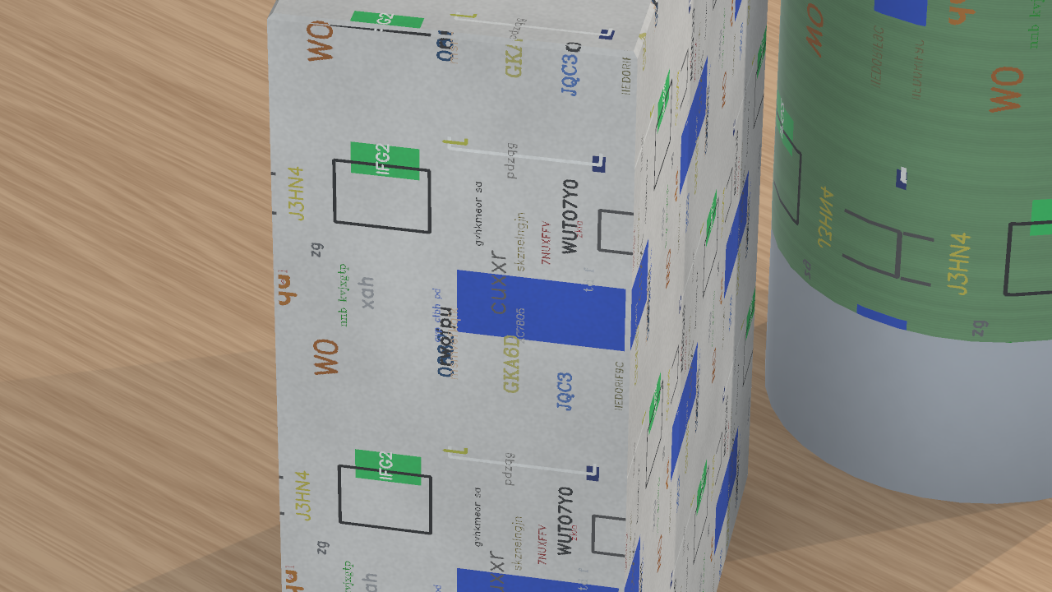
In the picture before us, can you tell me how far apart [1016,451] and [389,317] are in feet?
0.726

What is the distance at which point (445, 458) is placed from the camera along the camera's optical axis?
776 mm

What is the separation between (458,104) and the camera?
73.7 cm

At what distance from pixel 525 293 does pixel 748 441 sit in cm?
20.4

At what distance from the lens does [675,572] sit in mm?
854

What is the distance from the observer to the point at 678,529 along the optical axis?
2.789 ft

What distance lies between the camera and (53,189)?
1.050 m

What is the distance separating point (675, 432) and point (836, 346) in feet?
0.404

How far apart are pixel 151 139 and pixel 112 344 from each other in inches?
3.33

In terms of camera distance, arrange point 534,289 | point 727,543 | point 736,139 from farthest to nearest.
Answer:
point 727,543 > point 736,139 > point 534,289

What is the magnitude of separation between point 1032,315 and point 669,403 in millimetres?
135

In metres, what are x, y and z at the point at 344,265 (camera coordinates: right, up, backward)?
(-0.030, 0.005, -0.759)

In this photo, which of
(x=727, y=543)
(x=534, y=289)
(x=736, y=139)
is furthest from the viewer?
(x=727, y=543)

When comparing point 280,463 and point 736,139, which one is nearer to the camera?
point 280,463

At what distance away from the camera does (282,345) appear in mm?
770

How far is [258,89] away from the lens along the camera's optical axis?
1.087m

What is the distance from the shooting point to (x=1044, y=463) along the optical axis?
948 mm

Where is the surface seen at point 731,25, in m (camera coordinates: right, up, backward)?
(0.037, 0.049, -0.843)

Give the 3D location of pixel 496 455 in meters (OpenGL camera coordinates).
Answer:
(-0.005, -0.027, -0.774)

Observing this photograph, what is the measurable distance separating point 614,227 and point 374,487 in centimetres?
7.0

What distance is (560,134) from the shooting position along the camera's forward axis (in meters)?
0.737

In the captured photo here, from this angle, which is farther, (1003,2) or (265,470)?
(265,470)
